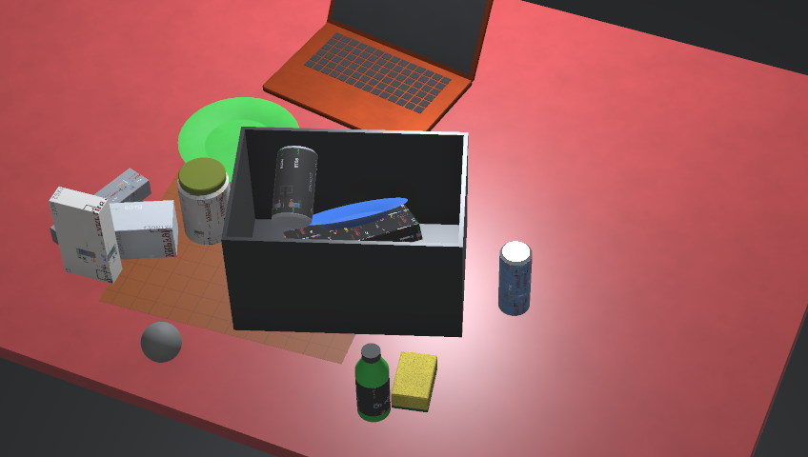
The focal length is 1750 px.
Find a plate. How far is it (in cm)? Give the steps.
Position in the image: (356, 213)
Endpoints: (310, 223), (398, 206)
Size in pixels = √((398 - 310)² + (223 - 206)²) = 90 px
Real size ≈ 15.0 cm
Distance from the camera = focal length × real size / size in pixels = 1750 × 15.0 / 90 = 291.7 cm
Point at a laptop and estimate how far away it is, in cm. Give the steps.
Position in the image: (387, 63)
Endpoints: (283, 65), (476, 65)
Size in pixels = 476 - 283 = 193 px
Real size ≈ 37.1 cm
Distance from the camera = focal length × real size / size in pixels = 1750 × 37.1 / 193 = 336.4 cm
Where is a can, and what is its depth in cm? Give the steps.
Position in the image: (515, 278)
Endpoints: (499, 277), (530, 279)
Size in pixels = √((530 - 499)² + (279 - 277)²) = 31 px
Real size ≈ 5.0 cm
Distance from the camera = focal length × real size / size in pixels = 1750 × 5.0 / 31 = 282.3 cm
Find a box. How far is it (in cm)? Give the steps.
Position in the image: (145, 228)
Endpoints: (116, 231), (177, 228)
Size in pixels = √((177 - 116)² + (231 - 228)²) = 61 px
Real size ≈ 10.4 cm
Distance from the camera = focal length × real size / size in pixels = 1750 × 10.4 / 61 = 298.4 cm
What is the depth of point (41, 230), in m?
3.08
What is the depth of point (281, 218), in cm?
283.0
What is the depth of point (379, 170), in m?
2.98
